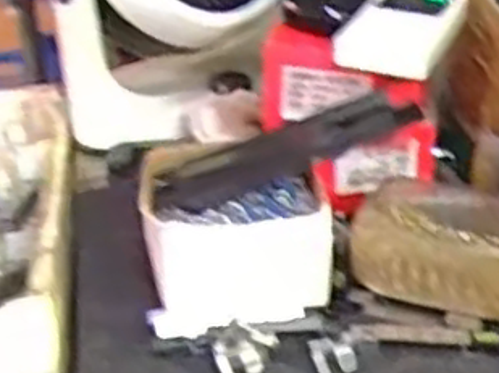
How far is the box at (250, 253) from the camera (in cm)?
75.9
